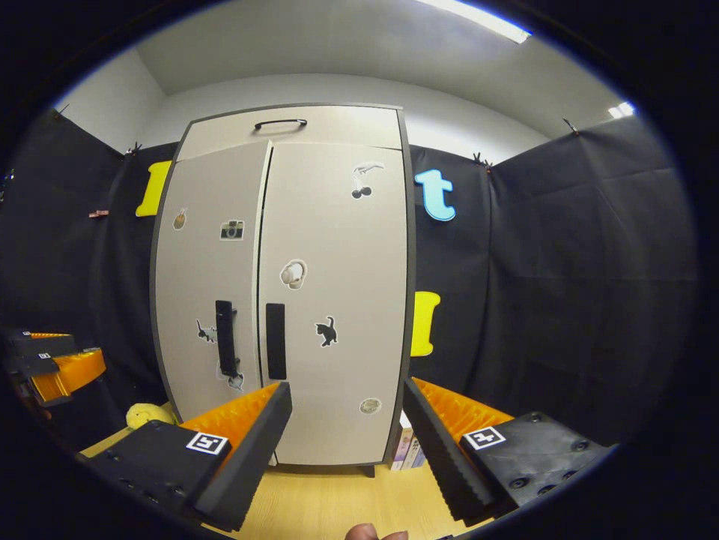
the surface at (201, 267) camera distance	39 cm
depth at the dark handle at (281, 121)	42 cm
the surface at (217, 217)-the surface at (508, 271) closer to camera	the surface at (217, 217)
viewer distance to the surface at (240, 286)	39 cm
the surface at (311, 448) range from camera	39 cm
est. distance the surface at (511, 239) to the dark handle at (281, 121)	107 cm
